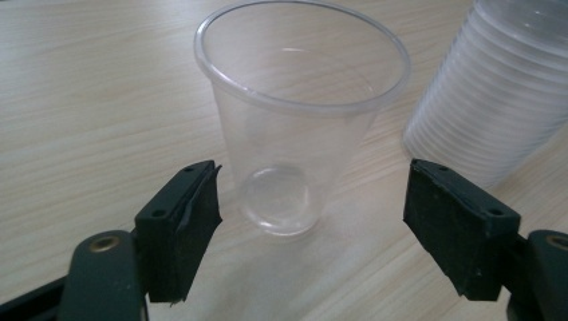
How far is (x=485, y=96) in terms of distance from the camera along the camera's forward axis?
0.143 meters

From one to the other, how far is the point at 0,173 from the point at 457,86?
251 millimetres

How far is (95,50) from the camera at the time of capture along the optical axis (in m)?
0.242

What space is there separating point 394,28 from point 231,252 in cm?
30.8

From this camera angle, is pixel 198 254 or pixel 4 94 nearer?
pixel 198 254

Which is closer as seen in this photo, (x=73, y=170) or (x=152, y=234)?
(x=152, y=234)

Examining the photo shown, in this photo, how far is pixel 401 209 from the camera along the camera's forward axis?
17.1 centimetres

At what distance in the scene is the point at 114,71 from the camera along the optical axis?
0.741 feet

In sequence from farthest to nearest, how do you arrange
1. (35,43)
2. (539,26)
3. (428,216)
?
(35,43), (539,26), (428,216)

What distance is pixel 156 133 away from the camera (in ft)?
0.622

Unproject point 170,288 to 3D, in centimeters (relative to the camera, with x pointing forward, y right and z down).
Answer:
(7.0, -2.7, 3.1)

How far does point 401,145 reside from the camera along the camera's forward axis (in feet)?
0.673

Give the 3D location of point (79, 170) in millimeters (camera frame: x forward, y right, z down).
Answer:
(166, -117, 6)

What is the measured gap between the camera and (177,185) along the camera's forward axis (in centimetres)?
8.0

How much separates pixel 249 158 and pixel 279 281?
0.066 m

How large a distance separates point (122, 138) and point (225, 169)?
0.070 metres

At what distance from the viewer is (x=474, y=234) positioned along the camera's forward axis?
69mm
